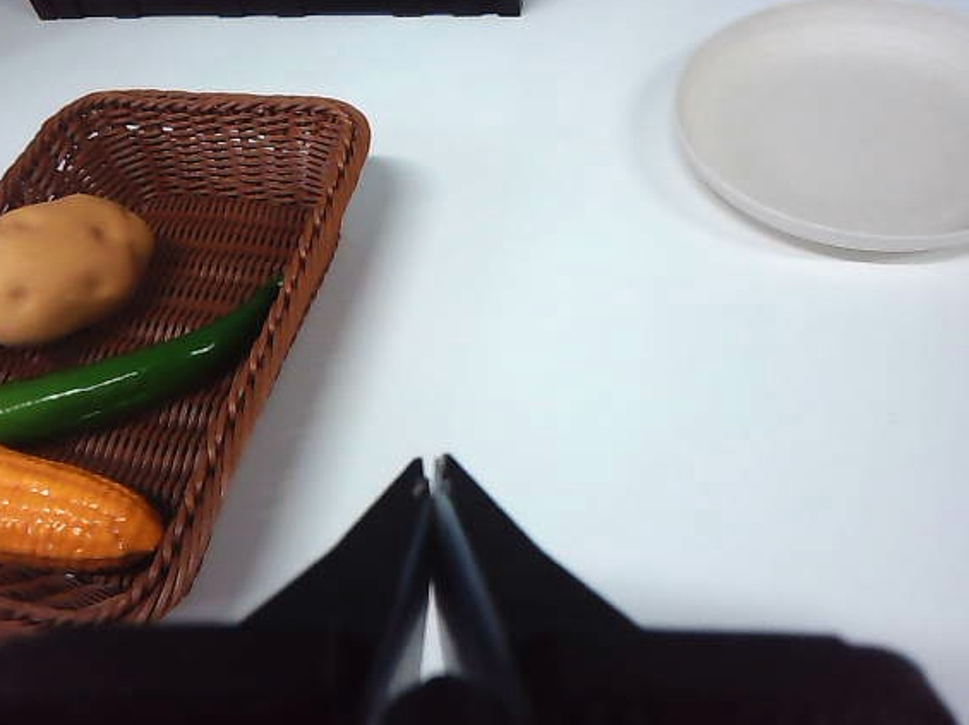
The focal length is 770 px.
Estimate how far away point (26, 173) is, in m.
0.407
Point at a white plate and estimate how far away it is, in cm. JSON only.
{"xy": [832, 115], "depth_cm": 43.7}
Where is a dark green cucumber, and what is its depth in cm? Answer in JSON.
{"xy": [114, 384], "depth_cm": 34.2}
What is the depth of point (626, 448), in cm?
34.0
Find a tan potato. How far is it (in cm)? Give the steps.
Location: (57, 268)
Opposite edges: (33, 205), (82, 327)
Size in pixels = sqrt((82 - 33)**2 + (327 - 205)**2) = 131 px
Real size ~ 6.1 cm
Depth = focal length * real size / size in pixels = 770 * 6.1 / 131 = 35.9 cm
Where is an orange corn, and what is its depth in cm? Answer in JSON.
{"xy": [11, 504], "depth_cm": 29.5}
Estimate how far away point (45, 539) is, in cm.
29.0
